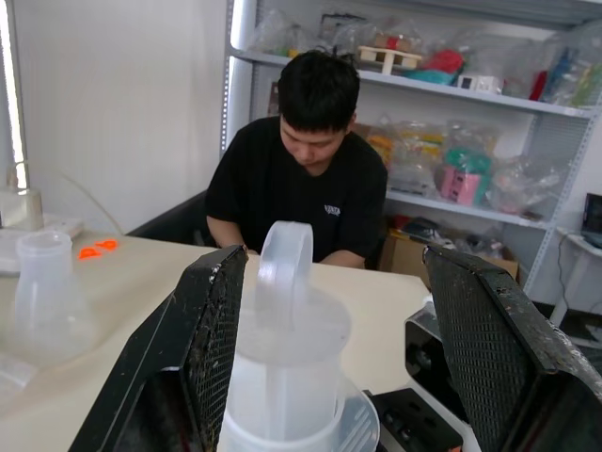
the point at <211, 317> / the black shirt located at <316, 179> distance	0.895 m.
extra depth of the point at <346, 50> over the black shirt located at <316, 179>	0.560 m.
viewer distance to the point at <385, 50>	1.467 m.
